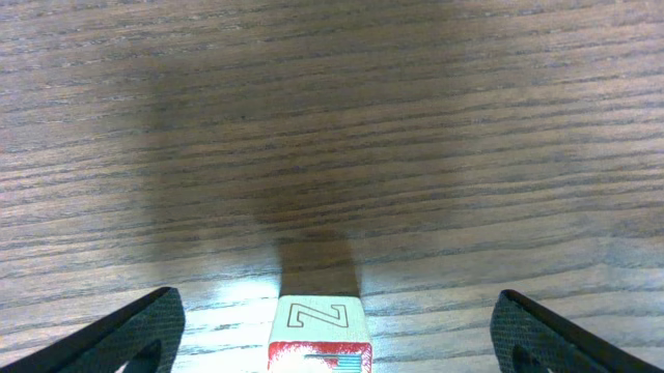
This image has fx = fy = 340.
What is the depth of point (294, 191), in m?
0.121
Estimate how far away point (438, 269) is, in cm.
12.7
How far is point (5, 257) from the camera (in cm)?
11.8
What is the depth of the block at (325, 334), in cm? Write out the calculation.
True size ≈ 2.9 cm
Edges: (271, 334), (368, 334)
Size in pixels = 368 - 271 = 97 px
Depth = focal length * true size / size in pixels = 340 * 2.9 / 97 = 10.2 cm
